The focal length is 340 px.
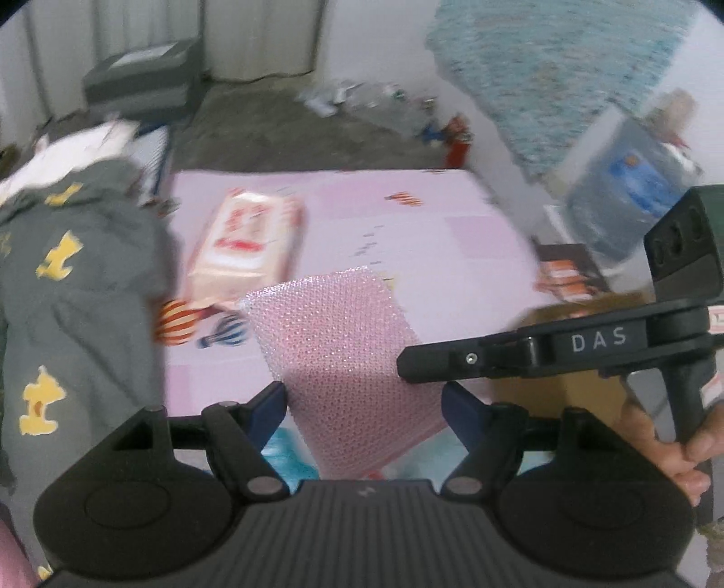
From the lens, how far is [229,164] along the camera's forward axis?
3.991ft

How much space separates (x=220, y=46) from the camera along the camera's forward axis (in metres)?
1.37

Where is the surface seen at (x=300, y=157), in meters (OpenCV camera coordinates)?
(-0.276, -0.633, 1.303)

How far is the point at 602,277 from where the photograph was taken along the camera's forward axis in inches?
25.42

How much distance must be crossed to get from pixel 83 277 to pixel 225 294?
17.6cm

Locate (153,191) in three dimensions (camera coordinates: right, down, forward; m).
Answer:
(-0.291, -0.159, 0.377)

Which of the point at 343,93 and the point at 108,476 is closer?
the point at 108,476

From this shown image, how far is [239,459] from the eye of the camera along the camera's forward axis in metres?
0.07

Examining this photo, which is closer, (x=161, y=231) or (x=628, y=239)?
(x=161, y=231)

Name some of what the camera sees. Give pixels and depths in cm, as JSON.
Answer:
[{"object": "grey cloth", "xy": [76, 289], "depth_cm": 26.3}, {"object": "pink mat", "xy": [452, 235], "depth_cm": 52.2}]

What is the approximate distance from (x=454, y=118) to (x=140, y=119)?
1623 millimetres

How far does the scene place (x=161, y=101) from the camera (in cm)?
117.1

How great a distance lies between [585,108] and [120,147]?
1.26 meters

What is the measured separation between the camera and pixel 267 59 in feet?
5.10

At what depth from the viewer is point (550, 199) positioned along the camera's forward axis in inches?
42.53

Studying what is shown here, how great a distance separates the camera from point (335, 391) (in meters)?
0.14

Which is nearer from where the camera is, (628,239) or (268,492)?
(268,492)

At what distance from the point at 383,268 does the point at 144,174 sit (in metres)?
0.37
